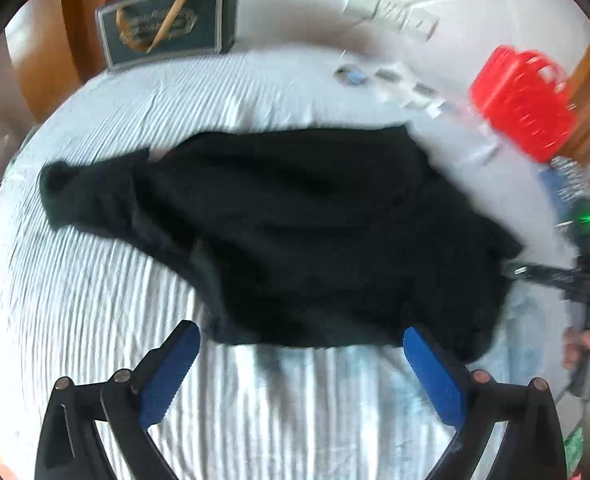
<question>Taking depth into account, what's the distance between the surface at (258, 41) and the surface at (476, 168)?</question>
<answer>49.9 cm.</answer>
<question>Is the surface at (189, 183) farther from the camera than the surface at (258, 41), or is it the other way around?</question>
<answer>The surface at (258, 41).</answer>
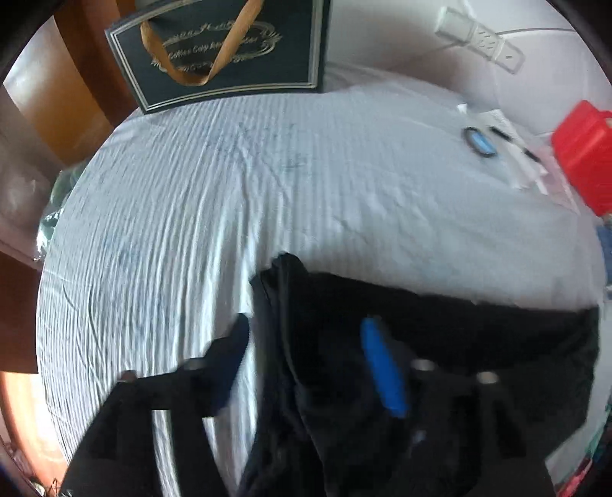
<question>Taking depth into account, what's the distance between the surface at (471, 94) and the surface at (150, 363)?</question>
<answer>78.2 cm.</answer>
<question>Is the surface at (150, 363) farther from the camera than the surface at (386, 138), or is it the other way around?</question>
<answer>The surface at (386, 138).</answer>
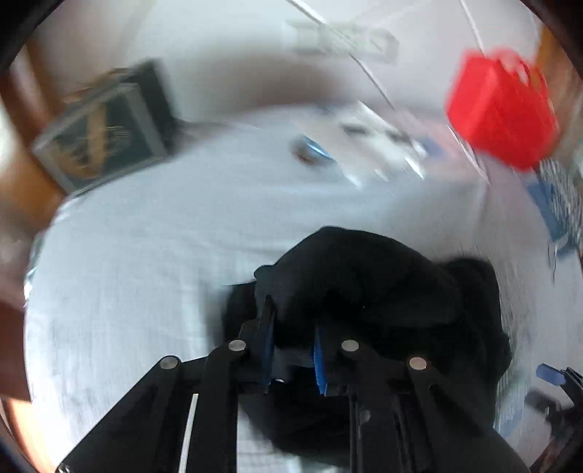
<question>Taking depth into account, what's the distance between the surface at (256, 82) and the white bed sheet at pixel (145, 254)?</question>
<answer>43.9 cm.</answer>
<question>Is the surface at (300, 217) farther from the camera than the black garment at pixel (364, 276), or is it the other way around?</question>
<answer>The surface at (300, 217).</answer>
